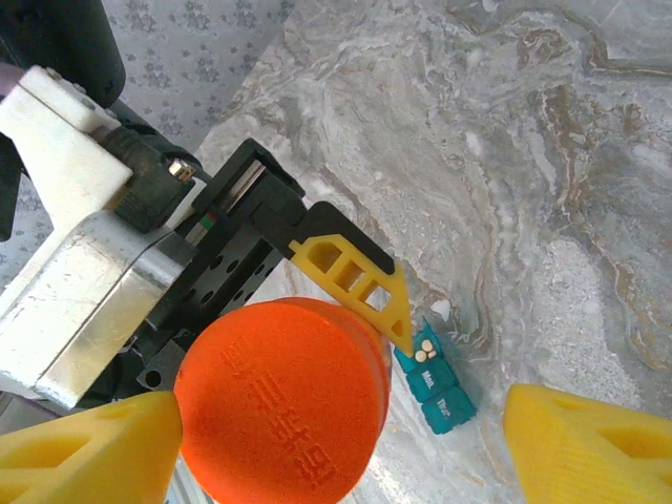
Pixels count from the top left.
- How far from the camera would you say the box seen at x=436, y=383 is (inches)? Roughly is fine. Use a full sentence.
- The camera depth at the box seen at x=436, y=383 is 14 inches.
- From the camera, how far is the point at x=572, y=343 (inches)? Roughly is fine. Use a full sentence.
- The distance from the camera to the point at x=572, y=343 is 13 inches.
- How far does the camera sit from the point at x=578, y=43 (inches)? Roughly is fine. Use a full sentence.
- Looking through the camera, the point at x=578, y=43 is about 16 inches away.
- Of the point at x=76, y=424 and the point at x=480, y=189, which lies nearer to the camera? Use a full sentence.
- Looking at the point at x=76, y=424 and the point at x=480, y=189, what sits nearer the lens is the point at x=76, y=424.
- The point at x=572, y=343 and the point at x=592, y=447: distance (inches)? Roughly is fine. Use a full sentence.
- From the point at x=572, y=343 to the point at x=592, y=447 it is 13 inches.
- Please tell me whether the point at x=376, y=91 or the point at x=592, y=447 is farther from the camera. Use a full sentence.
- Comparing the point at x=376, y=91 with the point at x=592, y=447, the object at greater depth is the point at x=376, y=91.
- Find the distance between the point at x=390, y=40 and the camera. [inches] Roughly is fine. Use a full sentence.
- Measured from the camera, the point at x=390, y=40 is 21 inches away.
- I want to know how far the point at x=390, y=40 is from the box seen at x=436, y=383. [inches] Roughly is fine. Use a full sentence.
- The Euclidean distance from the point at x=390, y=40 to the box seen at x=436, y=383 measures 17 inches.
